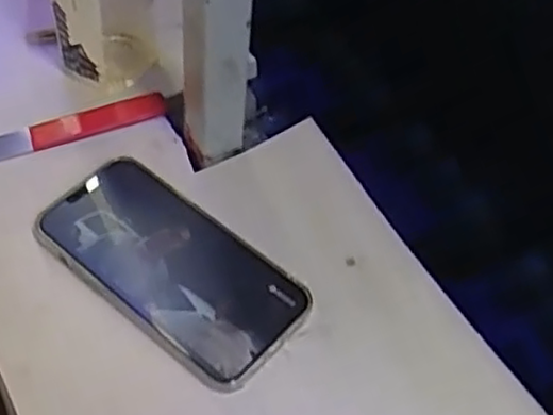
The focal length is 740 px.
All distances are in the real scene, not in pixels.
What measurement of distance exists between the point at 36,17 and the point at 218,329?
294 millimetres

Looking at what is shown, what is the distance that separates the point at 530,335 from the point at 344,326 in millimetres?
155

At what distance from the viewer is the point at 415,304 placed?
0.43m

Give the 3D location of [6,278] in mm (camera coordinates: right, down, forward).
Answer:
(-158, 41, 422)

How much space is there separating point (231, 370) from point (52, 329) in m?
0.10

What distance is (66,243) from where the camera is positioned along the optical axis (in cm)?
42.8

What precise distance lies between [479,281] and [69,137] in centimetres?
30.2

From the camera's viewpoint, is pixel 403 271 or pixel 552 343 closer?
pixel 403 271

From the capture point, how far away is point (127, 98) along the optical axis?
0.52m

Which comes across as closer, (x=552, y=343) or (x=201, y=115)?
(x=201, y=115)

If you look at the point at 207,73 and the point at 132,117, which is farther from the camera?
the point at 132,117

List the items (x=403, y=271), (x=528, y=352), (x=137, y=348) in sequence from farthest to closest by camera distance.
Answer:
(x=528, y=352) > (x=403, y=271) > (x=137, y=348)

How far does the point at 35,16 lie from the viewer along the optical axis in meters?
0.55

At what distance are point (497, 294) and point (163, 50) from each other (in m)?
0.30

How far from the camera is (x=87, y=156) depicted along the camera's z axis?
0.48 meters

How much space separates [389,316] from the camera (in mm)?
431

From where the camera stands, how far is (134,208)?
1.481ft

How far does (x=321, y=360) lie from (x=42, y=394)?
15.3 centimetres

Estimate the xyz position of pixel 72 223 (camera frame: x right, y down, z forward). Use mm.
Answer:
(-122, 10, 436)

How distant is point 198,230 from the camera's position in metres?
0.45

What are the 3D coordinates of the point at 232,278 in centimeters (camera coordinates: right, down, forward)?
(-2.6, 4.1, 42.6)

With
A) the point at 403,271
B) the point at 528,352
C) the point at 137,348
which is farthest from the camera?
the point at 528,352

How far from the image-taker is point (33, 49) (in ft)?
1.77
